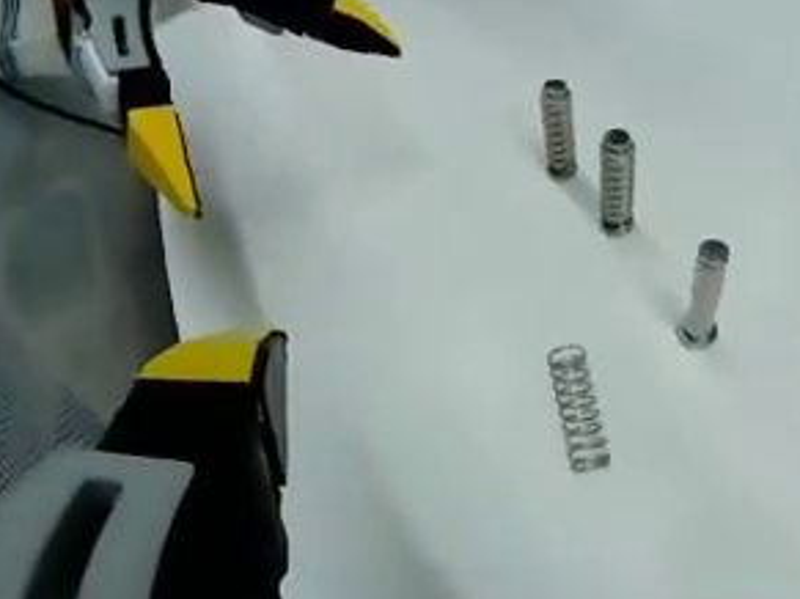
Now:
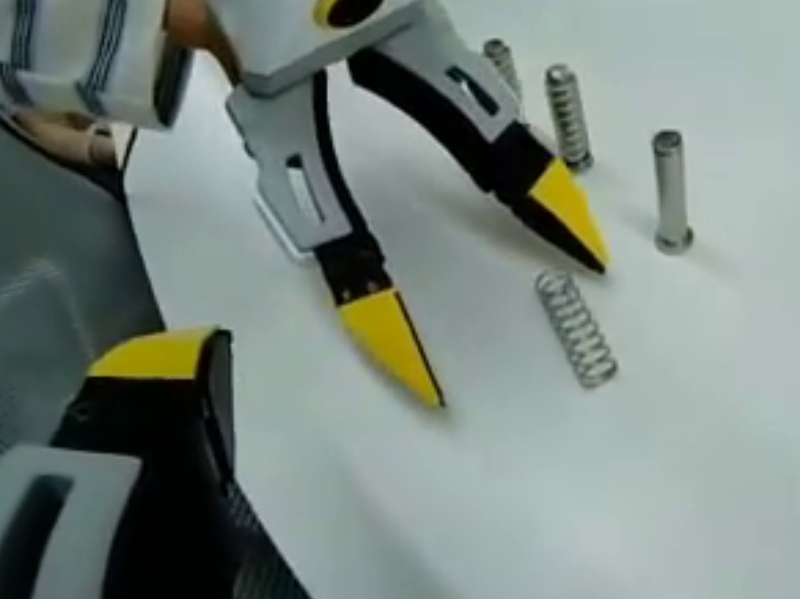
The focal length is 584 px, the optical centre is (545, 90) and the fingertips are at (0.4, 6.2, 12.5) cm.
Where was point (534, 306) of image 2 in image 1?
[544, 377]
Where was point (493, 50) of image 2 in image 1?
[553, 92]
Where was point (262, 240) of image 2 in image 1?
[298, 246]
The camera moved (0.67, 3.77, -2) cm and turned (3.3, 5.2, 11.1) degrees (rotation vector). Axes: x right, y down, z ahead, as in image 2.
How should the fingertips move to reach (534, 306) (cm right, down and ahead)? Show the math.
Match in image 1: (544, 377)
Lens distortion: too large to triangulate
Estimated depth ≈ 23.4 cm
Right of the camera ≈ -0.5 cm
Down from the camera ≈ 9.1 cm
From the fingertips = (right, down, depth) - fingertips = (-0.5, 9.1, 23.4) - (0.4, 6.2, 12.5) = (-0.9, 2.9, 10.9) cm
Between the fingers? no
